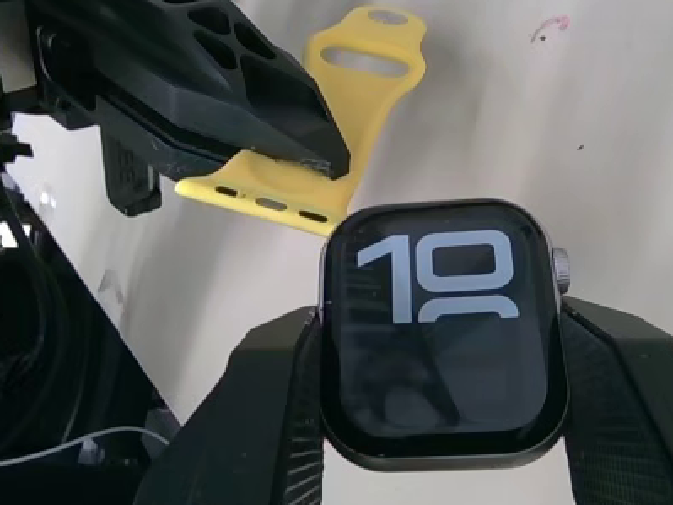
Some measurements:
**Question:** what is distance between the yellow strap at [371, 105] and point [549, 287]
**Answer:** approx. 0.079 metres

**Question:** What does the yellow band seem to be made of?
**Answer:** Soft rubber or silicone

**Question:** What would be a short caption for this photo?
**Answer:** Robot grippers holding a smartwatch and its band

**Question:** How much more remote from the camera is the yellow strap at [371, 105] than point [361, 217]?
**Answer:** approx. 0.055 metres

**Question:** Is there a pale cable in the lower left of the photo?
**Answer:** Yes, there is

